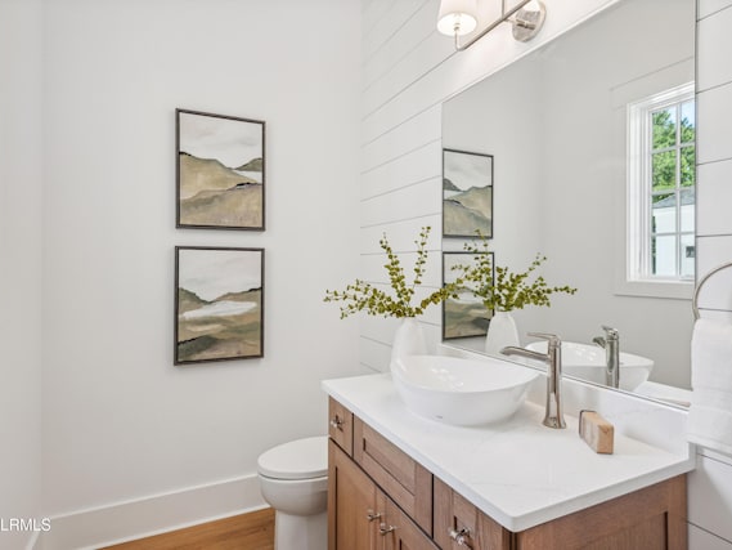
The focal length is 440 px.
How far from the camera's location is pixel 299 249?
2.40m

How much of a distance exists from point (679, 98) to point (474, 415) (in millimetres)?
915

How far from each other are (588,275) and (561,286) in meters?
0.10

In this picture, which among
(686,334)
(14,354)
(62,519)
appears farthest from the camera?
(62,519)

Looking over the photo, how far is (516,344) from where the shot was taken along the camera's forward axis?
1.55 metres

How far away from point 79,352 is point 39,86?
113 centimetres

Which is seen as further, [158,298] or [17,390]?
[158,298]

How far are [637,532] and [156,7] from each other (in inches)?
104

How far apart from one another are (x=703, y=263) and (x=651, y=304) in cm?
17

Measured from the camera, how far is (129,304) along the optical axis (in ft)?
6.72

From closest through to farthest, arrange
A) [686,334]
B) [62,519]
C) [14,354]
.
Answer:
[686,334] → [14,354] → [62,519]

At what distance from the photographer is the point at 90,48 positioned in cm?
196

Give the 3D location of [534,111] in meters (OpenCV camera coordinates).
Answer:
(0.56, -0.54, 1.49)

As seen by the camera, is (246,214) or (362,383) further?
(246,214)

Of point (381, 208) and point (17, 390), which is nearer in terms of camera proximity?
point (17, 390)

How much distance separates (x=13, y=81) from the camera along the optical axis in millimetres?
1507

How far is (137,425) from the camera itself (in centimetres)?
208

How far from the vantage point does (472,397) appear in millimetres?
1135

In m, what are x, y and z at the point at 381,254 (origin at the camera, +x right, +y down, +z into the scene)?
(0.08, -0.11, 2.33)

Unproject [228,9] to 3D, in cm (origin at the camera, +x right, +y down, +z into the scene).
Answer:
(-69, -133, 222)

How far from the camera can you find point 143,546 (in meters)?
1.99

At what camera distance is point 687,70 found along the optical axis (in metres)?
1.04

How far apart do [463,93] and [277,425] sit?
6.03 feet
